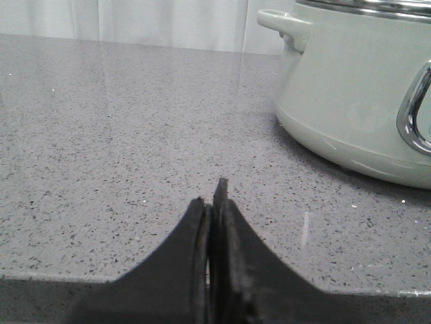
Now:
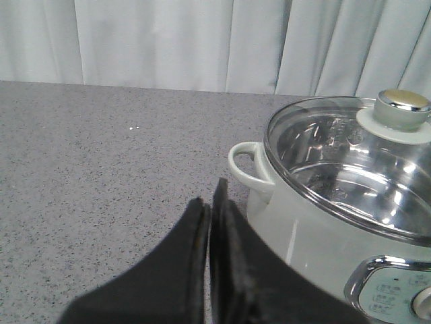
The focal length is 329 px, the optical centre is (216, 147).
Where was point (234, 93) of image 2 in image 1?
[251, 53]
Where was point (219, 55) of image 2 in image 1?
[237, 10]
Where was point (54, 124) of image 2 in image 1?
[68, 61]
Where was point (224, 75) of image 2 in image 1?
[241, 33]
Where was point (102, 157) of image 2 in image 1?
[117, 81]
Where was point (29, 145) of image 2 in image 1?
[42, 71]
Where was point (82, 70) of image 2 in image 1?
[99, 26]
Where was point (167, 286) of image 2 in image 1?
on the gripper
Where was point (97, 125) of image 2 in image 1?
[113, 63]
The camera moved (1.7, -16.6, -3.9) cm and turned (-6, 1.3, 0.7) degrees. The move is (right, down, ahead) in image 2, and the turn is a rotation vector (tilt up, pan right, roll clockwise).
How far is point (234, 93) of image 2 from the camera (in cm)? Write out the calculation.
Same point in image 1: (251, 53)
Lens distortion: small
With the camera's turn undone = (251, 53) rotated by (6, -1.3, -0.7) degrees = (243, 14)
Parallax in y = 14 − 93 = -79 px
Pixels from centre = 14 − 147 = -133 px
Depth = (focal length × move down − pixels from centre × move ahead) / parallax = (329 × (-16.6) − (-133) × (-3.9)) / (-79) = (-5461.4 − 518.7) / (-79) = -5980.1 / (-79) = 75.7 cm
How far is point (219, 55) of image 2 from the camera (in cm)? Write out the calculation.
Same point in image 1: (237, 10)
Lens distortion: small
With the camera's turn undone = (237, 10) rotated by (6, -1.3, -0.7) degrees = (228, -32)
Parallax in y = -32 − 55 = -87 px
Pixels from centre = -32 − 147 = -179 px
Depth = (focal length × move down − pixels from centre × move ahead) / parallax = (329 × (-16.6) − (-179) × (-3.9)) / (-87) = (-5461.4 − 698.1) / (-87) = -6159.5 / (-87) = 70.8 cm
